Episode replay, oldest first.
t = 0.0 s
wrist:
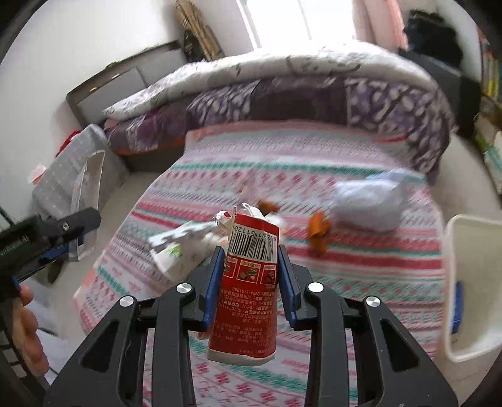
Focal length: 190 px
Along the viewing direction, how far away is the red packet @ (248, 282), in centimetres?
9.2 centimetres
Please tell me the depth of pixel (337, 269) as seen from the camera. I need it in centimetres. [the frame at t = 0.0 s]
20.5 centimetres
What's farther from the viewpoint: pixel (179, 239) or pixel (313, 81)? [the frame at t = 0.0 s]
pixel (313, 81)
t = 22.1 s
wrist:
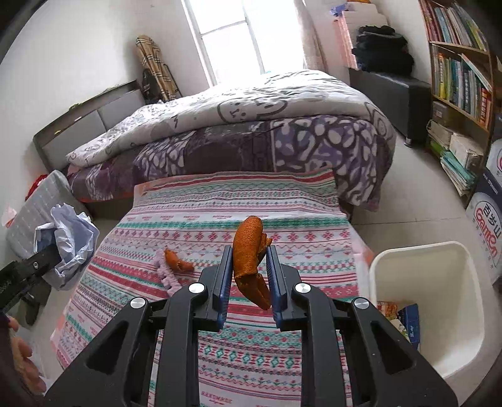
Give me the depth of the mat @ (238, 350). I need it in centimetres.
19.3 centimetres
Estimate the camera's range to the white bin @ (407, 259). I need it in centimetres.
22.6 centimetres
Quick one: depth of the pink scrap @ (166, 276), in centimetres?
29.6 centimetres
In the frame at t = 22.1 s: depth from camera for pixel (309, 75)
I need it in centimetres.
100.5 centimetres
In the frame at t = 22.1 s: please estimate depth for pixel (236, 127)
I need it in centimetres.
50.3 centimetres
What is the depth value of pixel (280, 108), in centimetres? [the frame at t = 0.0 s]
45.5 centimetres
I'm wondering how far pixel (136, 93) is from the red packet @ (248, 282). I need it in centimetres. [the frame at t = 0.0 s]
202.7 centimetres
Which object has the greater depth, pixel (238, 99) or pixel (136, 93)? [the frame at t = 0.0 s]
pixel (136, 93)
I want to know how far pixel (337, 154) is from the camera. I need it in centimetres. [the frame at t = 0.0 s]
32.8 centimetres
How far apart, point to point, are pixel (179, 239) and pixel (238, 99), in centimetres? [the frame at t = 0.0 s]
46.1 centimetres
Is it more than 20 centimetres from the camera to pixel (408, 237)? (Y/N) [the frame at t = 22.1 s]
Y
